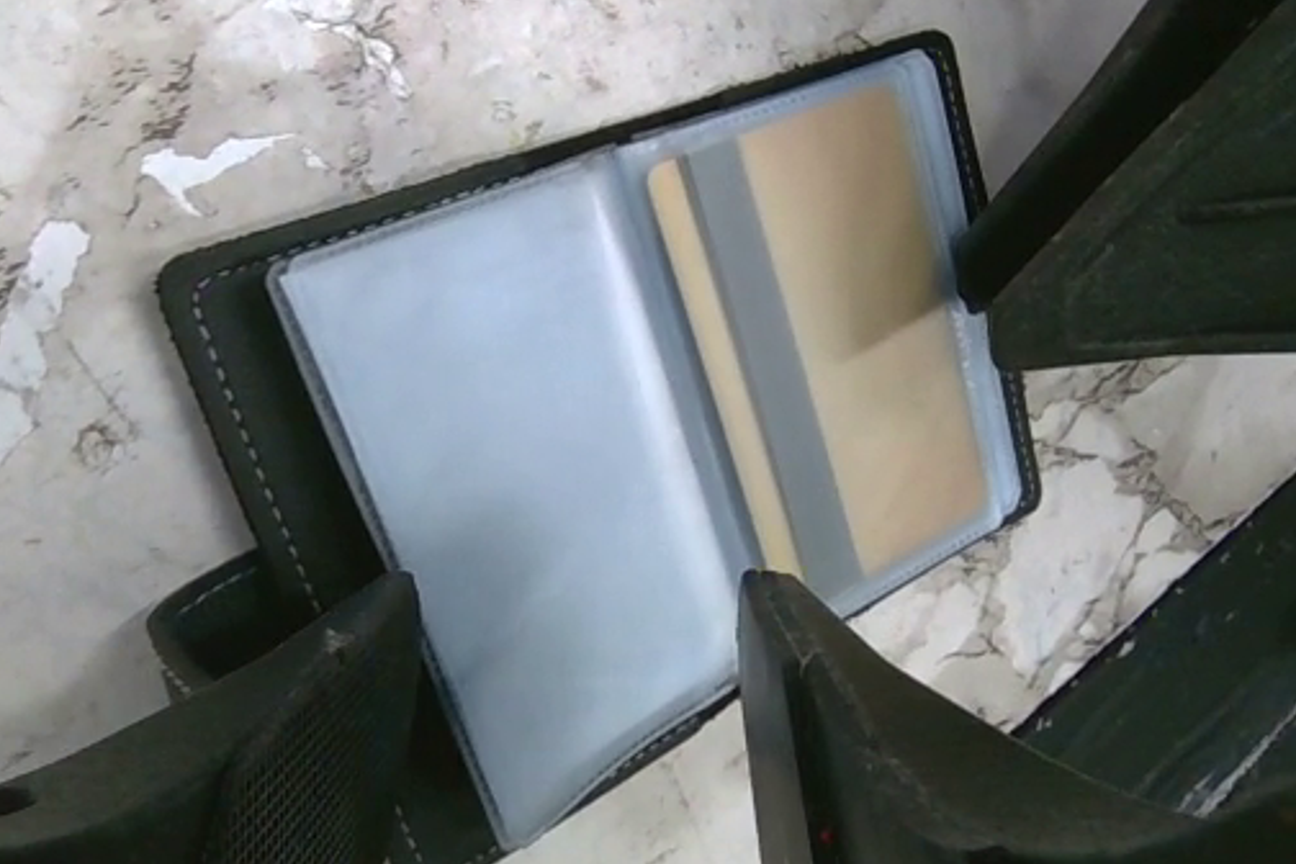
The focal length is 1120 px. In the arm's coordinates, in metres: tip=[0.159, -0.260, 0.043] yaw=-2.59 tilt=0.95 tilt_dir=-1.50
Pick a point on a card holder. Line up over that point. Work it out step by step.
Card holder: at (739, 435)
Where the gripper would land: (499, 569)
Error right in the image ≈ 0.047 m
Error up in the image ≈ 0.019 m
Image right, in the arm's axes = (cos(yaw), sin(yaw)) = (cos(-2.59), sin(-2.59)) = (-0.852, -0.524)
Image up, in the arm's axes = (-sin(yaw), cos(yaw)) = (0.524, -0.852)
Move = error right × image right + error up × image up = 0.047 × (-0.852, -0.524) + 0.019 × (0.524, -0.852) = (-0.030, -0.041) m
Goal = tip + move = (0.159, -0.260) + (-0.030, -0.041) = (0.129, -0.301) m
Length of the move = √((-0.030)² + (-0.041)²) = 0.051 m
Lined up before the move (within 0.02 m)? 0.051 ≥ 0.02, so no
